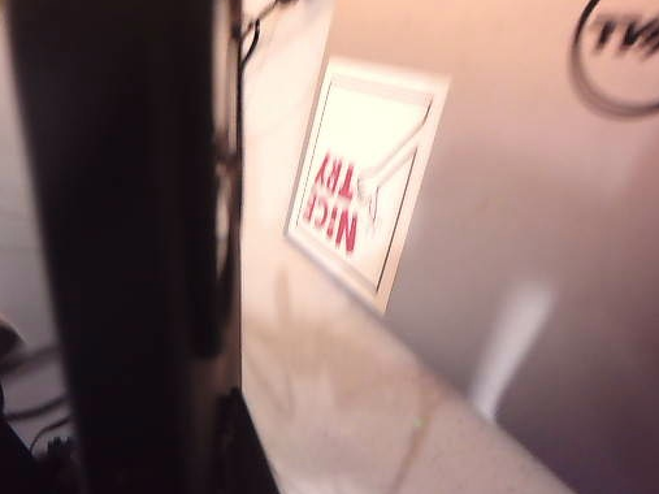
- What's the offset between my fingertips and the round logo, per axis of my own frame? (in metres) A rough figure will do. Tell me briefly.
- About 0.10 m to the right, 0.04 m up and 0.09 m forward.
